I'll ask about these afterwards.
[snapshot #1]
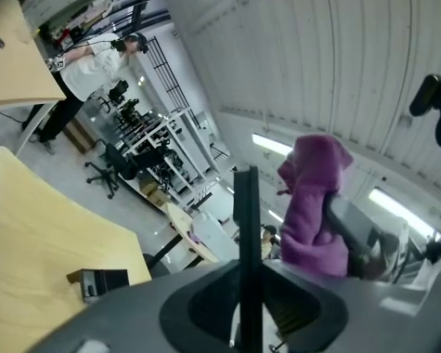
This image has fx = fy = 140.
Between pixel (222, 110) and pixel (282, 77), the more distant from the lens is pixel (222, 110).
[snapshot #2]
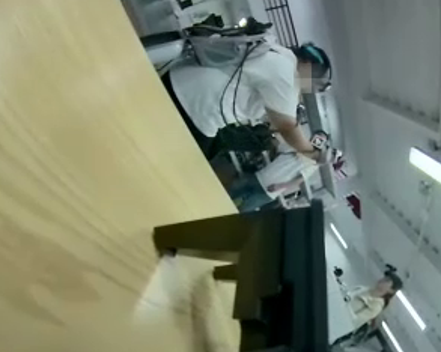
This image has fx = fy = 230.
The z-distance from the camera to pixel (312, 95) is 2.7 meters.
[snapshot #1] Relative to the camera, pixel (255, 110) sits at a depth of 2.6 meters.
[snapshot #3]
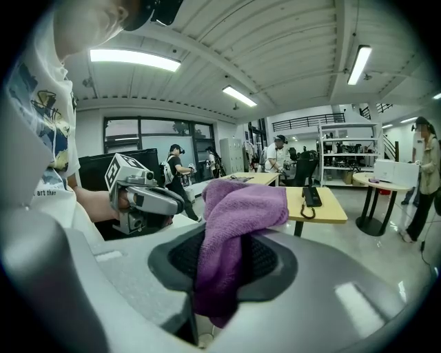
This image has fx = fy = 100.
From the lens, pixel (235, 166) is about 3.8 meters away.
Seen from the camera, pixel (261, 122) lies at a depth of 7.1 meters.
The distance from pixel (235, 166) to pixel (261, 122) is 5.5 meters.
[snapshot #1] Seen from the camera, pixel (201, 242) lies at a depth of 1.4 meters.
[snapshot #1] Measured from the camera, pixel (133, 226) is 2.0 meters away.
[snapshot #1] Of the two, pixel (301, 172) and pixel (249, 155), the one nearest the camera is pixel (301, 172).
